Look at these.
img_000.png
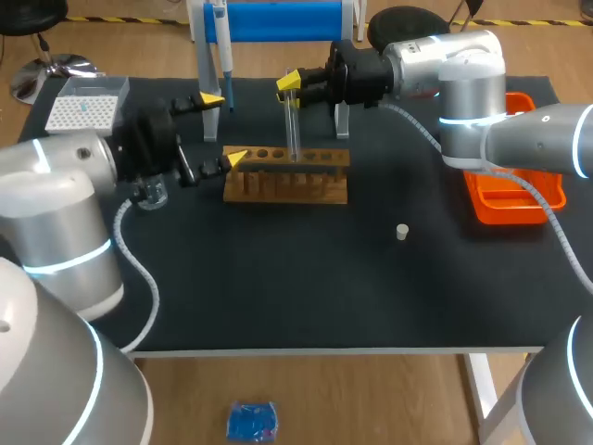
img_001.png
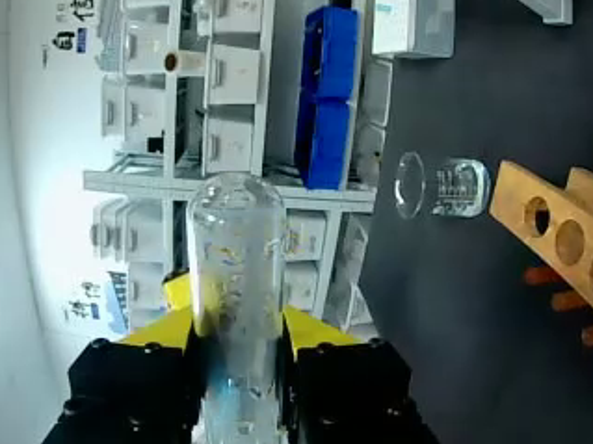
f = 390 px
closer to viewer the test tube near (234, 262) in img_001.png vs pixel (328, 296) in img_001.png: the test tube near (234, 262) in img_001.png
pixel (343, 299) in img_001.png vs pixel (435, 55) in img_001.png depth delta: 185 centimetres
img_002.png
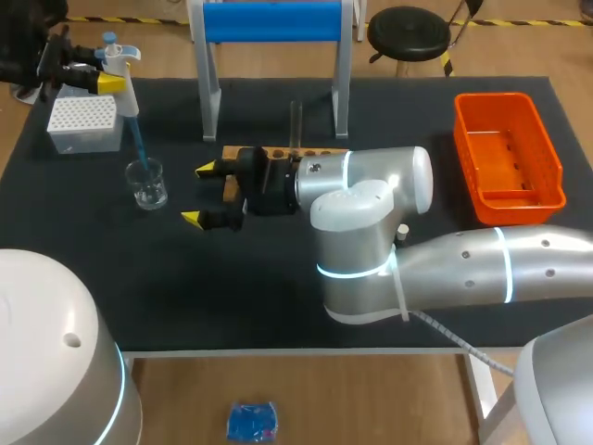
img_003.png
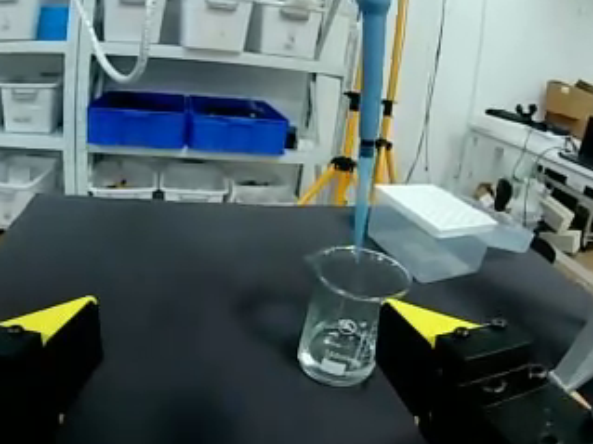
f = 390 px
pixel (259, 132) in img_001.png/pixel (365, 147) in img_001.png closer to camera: pixel (259, 132) in img_001.png
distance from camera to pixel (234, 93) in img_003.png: 206 centimetres
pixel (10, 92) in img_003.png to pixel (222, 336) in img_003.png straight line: 166 centimetres
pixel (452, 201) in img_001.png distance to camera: 35 centimetres
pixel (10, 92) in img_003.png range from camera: 129 centimetres
